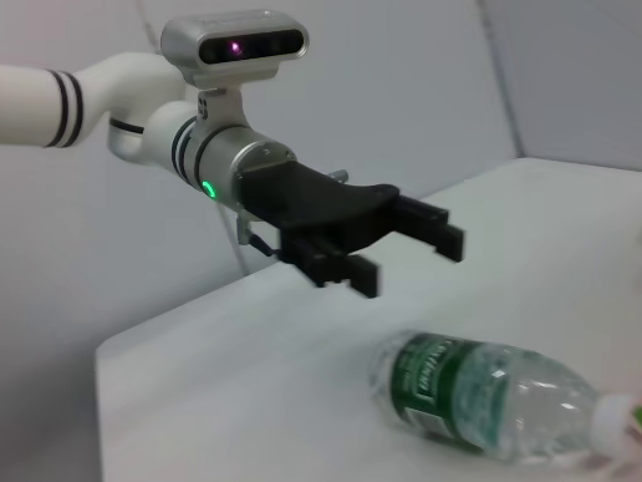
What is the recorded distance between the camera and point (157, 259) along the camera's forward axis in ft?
3.03

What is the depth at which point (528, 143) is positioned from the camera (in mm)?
992

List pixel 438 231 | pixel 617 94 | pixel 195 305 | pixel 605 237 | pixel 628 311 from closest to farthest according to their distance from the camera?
pixel 438 231
pixel 628 311
pixel 605 237
pixel 617 94
pixel 195 305

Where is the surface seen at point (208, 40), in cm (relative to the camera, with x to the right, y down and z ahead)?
(-6.8, -12.2, 45.9)

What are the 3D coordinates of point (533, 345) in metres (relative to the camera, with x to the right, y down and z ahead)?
(0.153, 0.076, 0.542)

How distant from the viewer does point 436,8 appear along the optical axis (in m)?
0.94

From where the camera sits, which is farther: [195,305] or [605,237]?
[195,305]

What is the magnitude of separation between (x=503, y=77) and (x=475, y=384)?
0.65 m

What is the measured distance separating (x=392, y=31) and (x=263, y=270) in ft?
1.11

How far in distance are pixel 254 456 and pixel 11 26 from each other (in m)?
0.56

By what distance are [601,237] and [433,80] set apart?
36.8 centimetres

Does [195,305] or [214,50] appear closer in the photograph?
[214,50]

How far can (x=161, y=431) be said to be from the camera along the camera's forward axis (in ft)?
2.05

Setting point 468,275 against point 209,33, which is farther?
point 468,275

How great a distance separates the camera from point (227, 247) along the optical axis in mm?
944

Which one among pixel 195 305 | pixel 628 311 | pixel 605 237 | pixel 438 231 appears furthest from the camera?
pixel 195 305

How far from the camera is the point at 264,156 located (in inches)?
19.20

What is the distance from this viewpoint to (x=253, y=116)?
3.011 feet

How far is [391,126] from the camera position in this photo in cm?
96.5

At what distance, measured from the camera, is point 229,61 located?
471 millimetres

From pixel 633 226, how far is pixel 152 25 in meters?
0.56

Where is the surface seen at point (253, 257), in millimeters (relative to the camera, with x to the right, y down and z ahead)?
(-85, 20, 952)

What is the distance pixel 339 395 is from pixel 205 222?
41.4 centimetres
